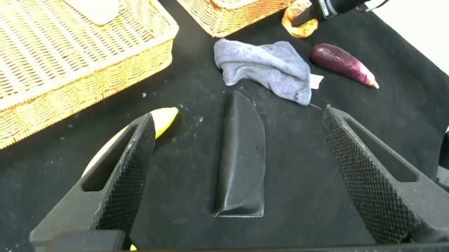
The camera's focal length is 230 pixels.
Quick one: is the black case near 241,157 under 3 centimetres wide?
no
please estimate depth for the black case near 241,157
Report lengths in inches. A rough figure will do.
12 inches
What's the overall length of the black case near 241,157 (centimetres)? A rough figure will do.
17 centimetres
